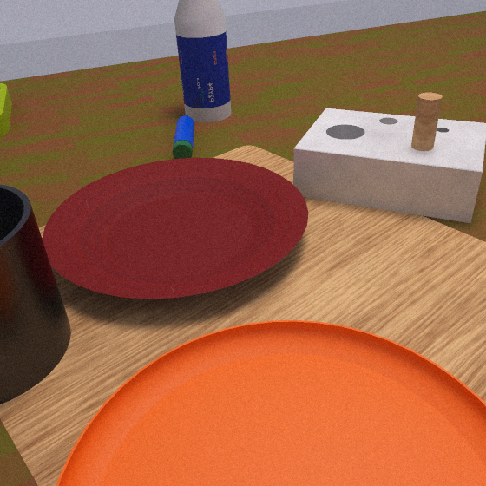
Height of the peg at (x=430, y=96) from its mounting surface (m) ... 0.04
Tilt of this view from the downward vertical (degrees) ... 56
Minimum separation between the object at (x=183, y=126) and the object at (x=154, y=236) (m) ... 0.03
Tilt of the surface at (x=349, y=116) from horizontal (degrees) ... 0
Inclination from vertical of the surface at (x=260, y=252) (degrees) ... 70
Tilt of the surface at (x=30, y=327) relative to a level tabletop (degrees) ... 90
